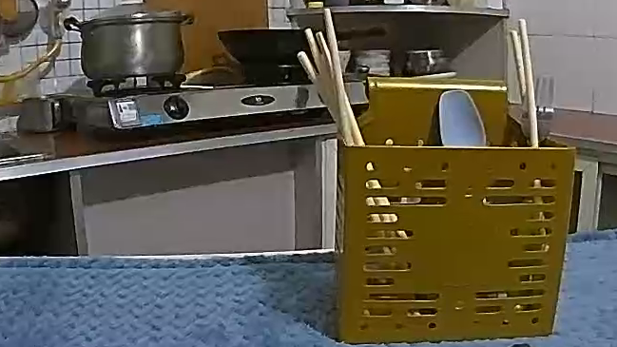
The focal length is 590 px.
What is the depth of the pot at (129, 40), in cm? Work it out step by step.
Actual size ≈ 16.3 cm
Edges: (126, 6), (134, 77)
Size in pixels = sqrt((134 - 126)^2 + (77 - 6)^2) = 71 px
Distance = focal length * actual size / size in pixels = 590 * 16.3 / 71 = 135.5 cm
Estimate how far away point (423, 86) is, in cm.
40.8
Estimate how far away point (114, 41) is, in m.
1.271
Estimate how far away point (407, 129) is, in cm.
41.3
